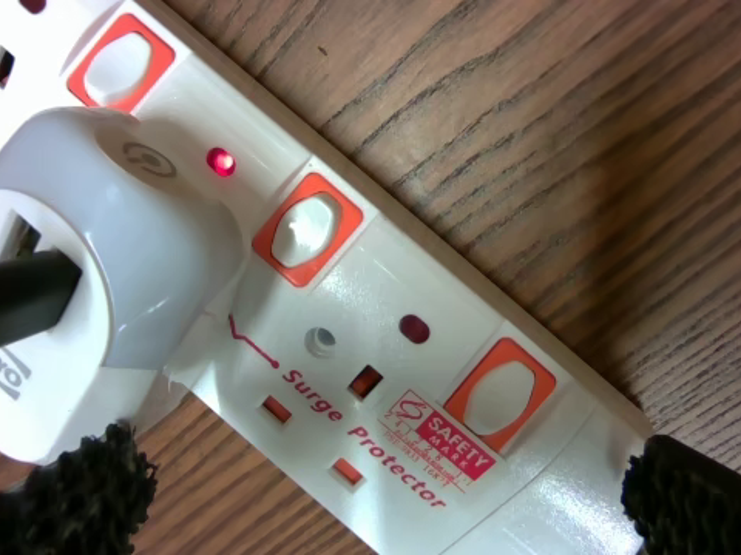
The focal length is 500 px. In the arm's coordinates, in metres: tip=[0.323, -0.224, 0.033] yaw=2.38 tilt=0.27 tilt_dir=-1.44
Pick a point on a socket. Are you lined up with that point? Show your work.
Socket: pixel (374, 370)
Spot straight below the gripper: (412, 417)
Gap right in the image ≈ -0.008 m
Gap up in the image ≈ 0.010 m
Image right, in the arm's axes = (cos(yaw), sin(yaw)) = (cos(2.38), sin(2.38)) = (-0.724, 0.690)
Image up, in the arm's axes = (-sin(yaw), cos(yaw)) = (-0.690, -0.724)
Move = gap right × image right + gap up × image up = -0.008 × (-0.724, 0.690) + 0.010 × (-0.690, -0.724) = (-0.001, -0.013) m
New position = tip + move = (0.323, -0.224) + (-0.001, -0.013) = (0.322, -0.237) m
Distance to move = √((-0.001)² + (-0.013)²) = 0.013 m
Lined up (within 0.02 m)? 0.013 < 0.02, so yes
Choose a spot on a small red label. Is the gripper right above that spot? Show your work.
Small red label: pixel (442, 437)
Spot straight below the gripper: (412, 417)
Gap right in the image ≈ 0.007 m
Gap up in the image ≈ -0.004 m
Image right, in the arm's axes = (cos(yaw), sin(yaw)) = (cos(2.38), sin(2.38)) = (-0.724, 0.690)
Image up, in the arm's axes = (-sin(yaw), cos(yaw)) = (-0.690, -0.724)
Move = gap right × image right + gap up × image up = 0.007 × (-0.724, 0.690) + (-0.004) × (-0.690, -0.724) = (-0.002, 0.008) m
New position = tip + move = (0.323, -0.224) + (-0.002, 0.008) = (0.321, -0.216) m
Distance to move = √((-0.002)² + 0.008²) = 0.008 m
Lined up (within 0.02 m)? 0.008 < 0.02, so yes
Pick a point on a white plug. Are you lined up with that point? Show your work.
White plug: pixel (96, 293)
Spot straight below the gripper: (412, 417)
Gap right in the image ≈ -0.044 m
Gap up in the image ≈ 0.035 m
Image right, in the arm's axes = (cos(yaw), sin(yaw)) = (cos(2.38), sin(2.38)) = (-0.724, 0.690)
Image up, in the arm's axes = (-sin(yaw), cos(yaw)) = (-0.690, -0.724)
Move = gap right × image right + gap up × image up = -0.044 × (-0.724, 0.690) + 0.035 × (-0.690, -0.724) = (0.008, -0.056) m
New position = tip + move = (0.323, -0.224) + (0.008, -0.056) = (0.331, -0.280) m
Distance to move = √(0.008² + (-0.056)²) = 0.057 m
Lined up (within 0.02 m)? 0.057 ≥ 0.02, so no
